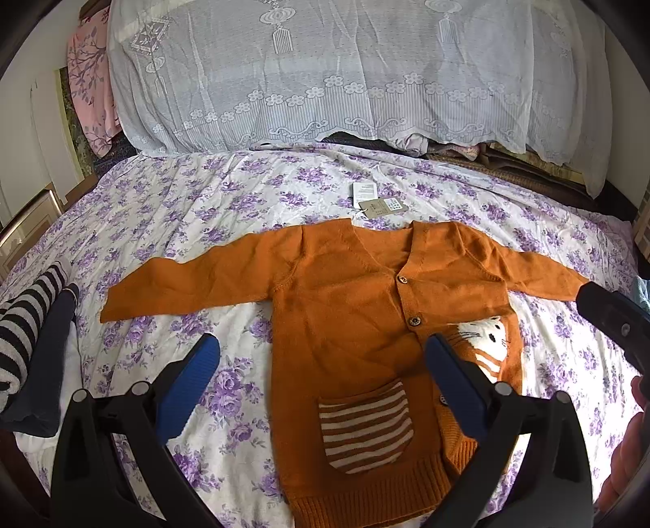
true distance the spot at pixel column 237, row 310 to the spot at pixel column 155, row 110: 34 inches
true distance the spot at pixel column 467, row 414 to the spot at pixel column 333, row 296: 9 inches
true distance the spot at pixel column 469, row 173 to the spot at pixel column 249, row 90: 25 inches
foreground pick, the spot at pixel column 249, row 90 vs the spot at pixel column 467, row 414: the spot at pixel column 467, row 414
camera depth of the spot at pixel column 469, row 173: 19 inches
